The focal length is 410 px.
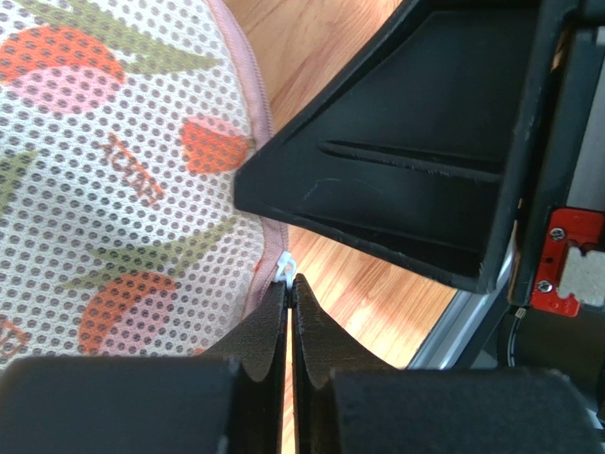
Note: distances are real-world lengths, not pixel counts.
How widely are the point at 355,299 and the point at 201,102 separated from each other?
0.136 meters

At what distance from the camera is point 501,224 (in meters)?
0.085

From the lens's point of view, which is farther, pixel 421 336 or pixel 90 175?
pixel 421 336

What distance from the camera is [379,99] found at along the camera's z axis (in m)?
0.103

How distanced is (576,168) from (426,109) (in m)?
0.034

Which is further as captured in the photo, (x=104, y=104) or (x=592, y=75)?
(x=104, y=104)

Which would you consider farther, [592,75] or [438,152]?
[438,152]

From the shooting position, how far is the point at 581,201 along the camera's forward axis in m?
0.077

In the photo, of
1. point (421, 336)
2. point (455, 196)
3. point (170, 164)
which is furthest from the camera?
point (421, 336)

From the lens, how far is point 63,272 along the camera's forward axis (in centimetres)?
10.8

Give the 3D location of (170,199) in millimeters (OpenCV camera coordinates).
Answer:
(-39, -8, 120)

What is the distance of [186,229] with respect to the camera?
123 millimetres

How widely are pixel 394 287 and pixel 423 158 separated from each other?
14.5 cm

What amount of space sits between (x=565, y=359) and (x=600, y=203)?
208mm

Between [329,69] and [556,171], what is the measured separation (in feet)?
0.439

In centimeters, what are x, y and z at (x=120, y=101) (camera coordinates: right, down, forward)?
(-5.0, -3.4, 11.1)

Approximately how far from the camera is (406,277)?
235 mm

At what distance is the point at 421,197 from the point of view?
0.102 meters

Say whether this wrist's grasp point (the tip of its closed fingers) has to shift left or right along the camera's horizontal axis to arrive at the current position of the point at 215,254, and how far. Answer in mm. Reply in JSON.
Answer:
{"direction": "left", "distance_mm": 23}

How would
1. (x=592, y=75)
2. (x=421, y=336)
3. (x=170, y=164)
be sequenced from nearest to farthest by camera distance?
(x=592, y=75)
(x=170, y=164)
(x=421, y=336)

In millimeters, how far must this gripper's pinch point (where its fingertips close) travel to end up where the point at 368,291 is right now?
85

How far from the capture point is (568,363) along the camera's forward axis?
0.237 m

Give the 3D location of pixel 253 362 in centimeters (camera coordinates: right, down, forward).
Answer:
(-0.9, 2.5, 7.4)

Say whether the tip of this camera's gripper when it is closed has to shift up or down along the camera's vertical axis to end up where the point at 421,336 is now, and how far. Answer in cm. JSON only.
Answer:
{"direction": "down", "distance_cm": 4.6}

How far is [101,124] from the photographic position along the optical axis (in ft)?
0.358

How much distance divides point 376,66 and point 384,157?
0.022m

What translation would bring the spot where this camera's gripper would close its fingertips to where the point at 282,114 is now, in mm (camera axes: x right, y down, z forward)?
(-4, -71, 34)
